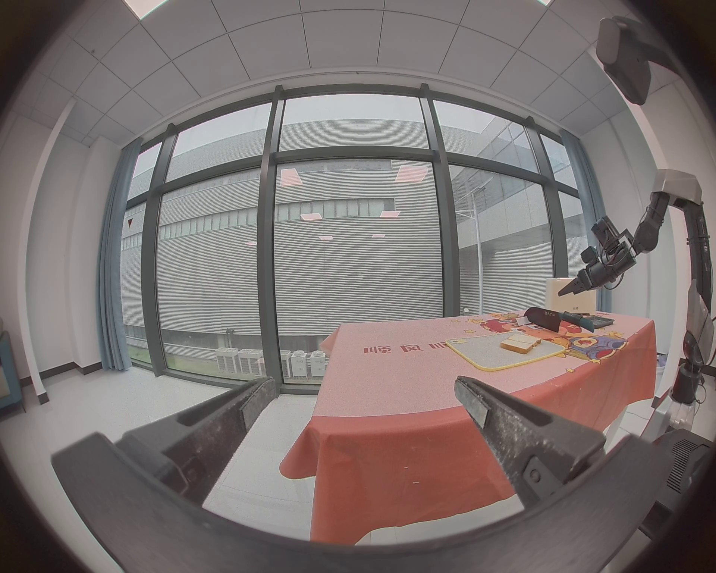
Pixel (x=492, y=134) appears at a camera distance of 1.50 meters.
Pixel (x=439, y=242) appears at a camera distance of 1.53 meters.
Pixel (x=320, y=178) appears at a camera distance of 1.50 meters.
